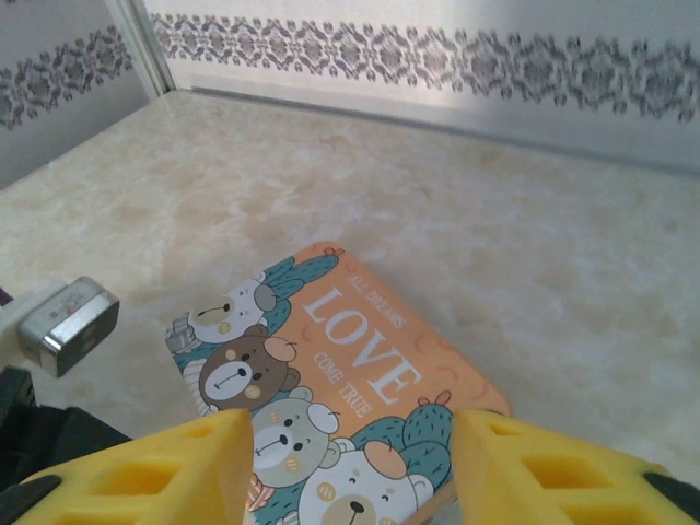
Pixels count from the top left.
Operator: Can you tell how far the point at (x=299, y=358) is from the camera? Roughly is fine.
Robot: 10 inches
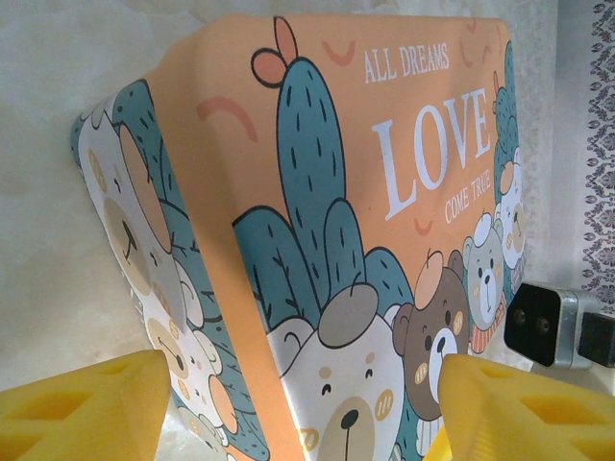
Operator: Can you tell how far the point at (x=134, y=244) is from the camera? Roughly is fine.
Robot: 4 inches
